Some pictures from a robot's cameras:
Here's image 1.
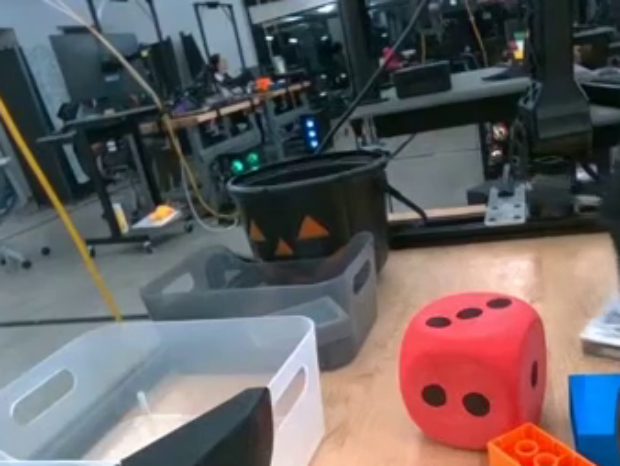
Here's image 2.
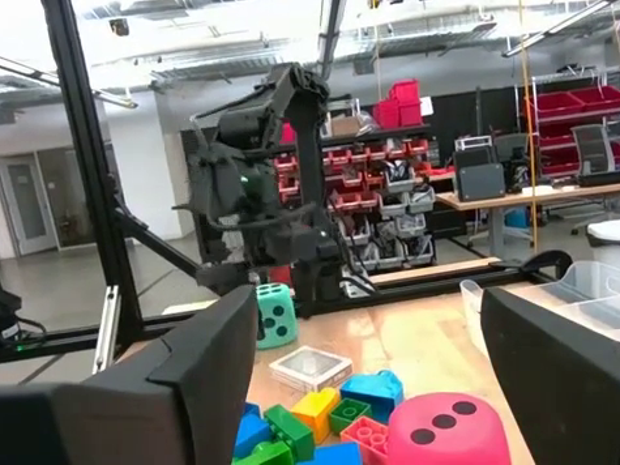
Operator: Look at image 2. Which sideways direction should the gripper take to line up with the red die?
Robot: right
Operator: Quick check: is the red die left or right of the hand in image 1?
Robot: right
